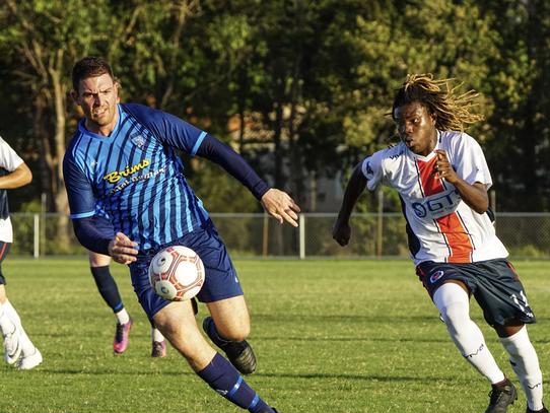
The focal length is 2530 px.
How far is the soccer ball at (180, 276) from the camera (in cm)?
1288.3
